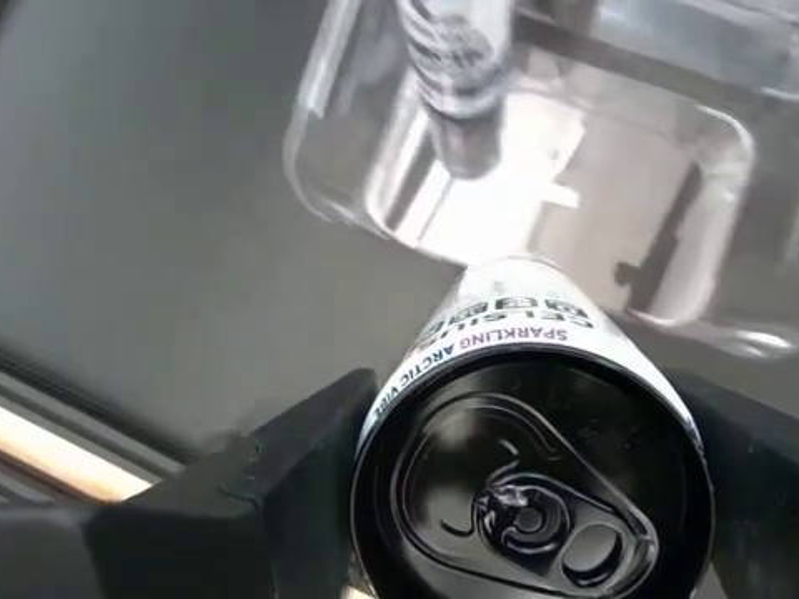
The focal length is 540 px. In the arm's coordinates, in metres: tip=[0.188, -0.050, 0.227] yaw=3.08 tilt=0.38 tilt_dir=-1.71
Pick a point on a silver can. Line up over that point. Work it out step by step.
Silver can: pixel (530, 471)
Spot straight below the gripper: (522, 398)
Error right in the image ≈ -0.002 m
Error up in the image ≈ -0.008 m
Image right, in the arm's axes = (cos(yaw), sin(yaw)) = (cos(3.08), sin(3.08)) = (-0.998, 0.062)
Image up, in the arm's axes = (-sin(yaw), cos(yaw)) = (-0.062, -0.998)
Move = error right × image right + error up × image up = -0.002 × (-0.998, 0.062) + (-0.008) × (-0.062, -0.998) = (0.002, 0.008) m
Target = tip + move = (0.188, -0.050) + (0.002, 0.008) = (0.190, -0.042) m
Length of the move = √(0.002² + 0.008²) = 0.008 m
Lined up before moving (within 0.02 m)? 0.008 < 0.02, so yes
